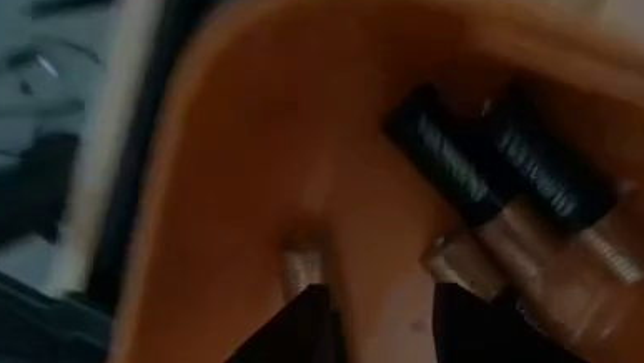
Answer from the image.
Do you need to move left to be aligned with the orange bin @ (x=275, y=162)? Yes.
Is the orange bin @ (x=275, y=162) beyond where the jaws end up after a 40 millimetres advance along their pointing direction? No.
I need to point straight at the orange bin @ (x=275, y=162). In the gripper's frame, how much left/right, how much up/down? Left: 21 millimetres / up: 26 millimetres.
